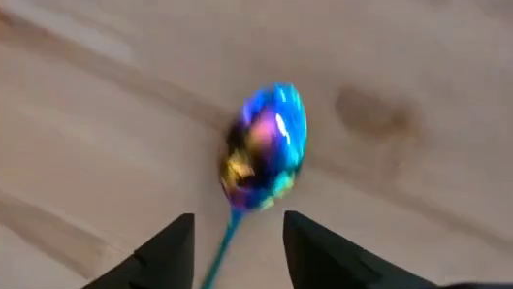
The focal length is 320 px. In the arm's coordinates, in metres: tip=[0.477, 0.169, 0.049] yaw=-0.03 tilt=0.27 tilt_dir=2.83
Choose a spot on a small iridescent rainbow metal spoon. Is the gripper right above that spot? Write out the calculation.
Small iridescent rainbow metal spoon: at (261, 160)
Going straight down, the gripper lands at: (252, 195)
Gap right in the picture ≈ 0.003 m
Gap up in the picture ≈ 0.015 m
Picture right, in the arm's axes = (cos(yaw), sin(yaw)) = (cos(-0.03), sin(-0.03)) = (1.000, -0.030)
Picture up, in the arm's axes = (-sin(yaw), cos(yaw)) = (0.030, 1.000)
Move = gap right × picture right + gap up × picture up = 0.003 × (1.000, -0.030) + 0.015 × (0.030, 1.000) = (0.003, 0.015) m
New position = tip + move = (0.477, 0.169) + (0.003, 0.015) = (0.480, 0.184) m
Length of the move = √(0.003² + 0.015²) = 0.015 m
Lined up (within 0.02 m)? 0.015 < 0.02, so yes
